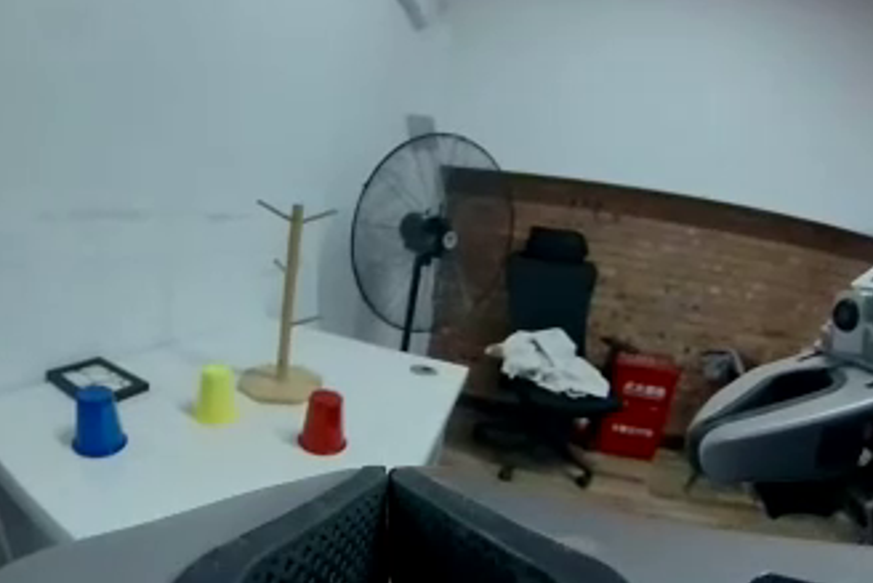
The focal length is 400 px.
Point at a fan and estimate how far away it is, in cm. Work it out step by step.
Position in the image: (435, 206)
Edge pixels: (391, 152), (472, 314)
Size in the image = √((472 - 391)² + (314 - 152)²) = 181 px
Physical size ≈ 71.6 cm
Distance = focal length × physical size / size in the image = 400 × 71.6 / 181 = 158.2 cm
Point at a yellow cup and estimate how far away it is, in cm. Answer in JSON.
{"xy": [216, 400], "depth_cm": 57.6}
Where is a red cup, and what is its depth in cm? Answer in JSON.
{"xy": [323, 432], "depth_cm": 54.6}
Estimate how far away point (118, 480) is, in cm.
40.6
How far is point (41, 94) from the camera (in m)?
0.49
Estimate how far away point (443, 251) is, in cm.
155.5
